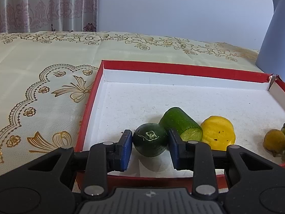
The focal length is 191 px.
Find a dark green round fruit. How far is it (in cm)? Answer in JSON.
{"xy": [150, 143], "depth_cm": 14.0}
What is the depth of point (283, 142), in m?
0.178
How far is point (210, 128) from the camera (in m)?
0.189
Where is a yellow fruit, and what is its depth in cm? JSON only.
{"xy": [219, 136], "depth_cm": 18.1}
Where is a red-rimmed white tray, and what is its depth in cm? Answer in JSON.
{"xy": [202, 68], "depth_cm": 29.5}
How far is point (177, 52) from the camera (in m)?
0.441
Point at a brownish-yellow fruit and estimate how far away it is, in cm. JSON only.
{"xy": [274, 139], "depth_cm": 18.4}
